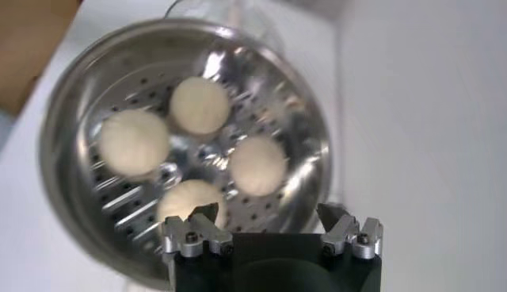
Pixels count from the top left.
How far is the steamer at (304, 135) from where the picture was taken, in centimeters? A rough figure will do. The steamer at (304, 135) lies at roughly 36cm from the camera.
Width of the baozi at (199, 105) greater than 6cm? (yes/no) yes
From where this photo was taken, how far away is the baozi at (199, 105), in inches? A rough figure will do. The camera sees the baozi at (199, 105) at a depth of 12in.
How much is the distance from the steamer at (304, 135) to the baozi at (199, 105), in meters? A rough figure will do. Measured in 3D, the distance from the steamer at (304, 135) to the baozi at (199, 105) is 0.15m.
